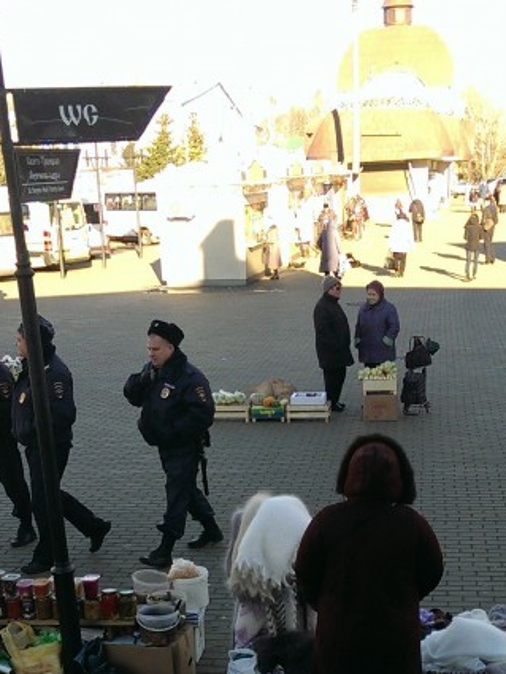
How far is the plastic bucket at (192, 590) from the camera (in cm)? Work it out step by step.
Endpoints: (195, 567), (195, 613)
Actual span: about 29.9 cm
Span in the image = 613 - 567 = 46 px
Focal length: about 850 px
Depth = focal length * actual span / span in the image = 850 * 29.9 / 46 = 552.5 cm
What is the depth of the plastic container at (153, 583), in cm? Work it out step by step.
Endpoints: (131, 582), (170, 582)
Actual span: about 24.9 cm
Span in the image = 170 - 131 = 39 px
Depth = focal length * actual span / span in the image = 850 * 24.9 / 39 = 542.7 cm
